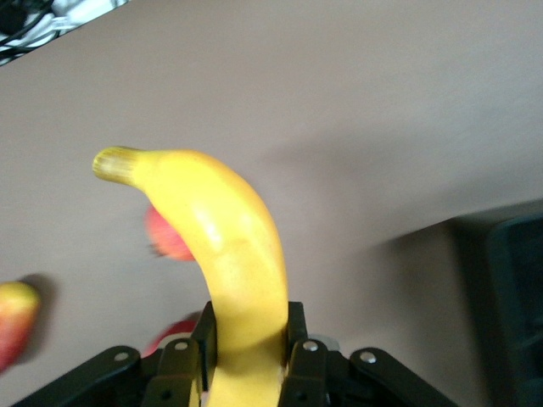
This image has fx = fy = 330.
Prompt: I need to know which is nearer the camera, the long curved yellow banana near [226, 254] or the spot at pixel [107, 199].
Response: the long curved yellow banana near [226, 254]

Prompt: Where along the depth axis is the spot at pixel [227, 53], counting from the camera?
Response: roughly 33.1 cm

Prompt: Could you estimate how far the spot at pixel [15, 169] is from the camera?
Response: roughly 37.2 cm

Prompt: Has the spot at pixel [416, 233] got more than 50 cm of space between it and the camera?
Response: no

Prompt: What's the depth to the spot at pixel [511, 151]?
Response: roughly 30.1 cm

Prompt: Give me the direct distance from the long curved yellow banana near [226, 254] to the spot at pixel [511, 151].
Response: roughly 29.9 cm

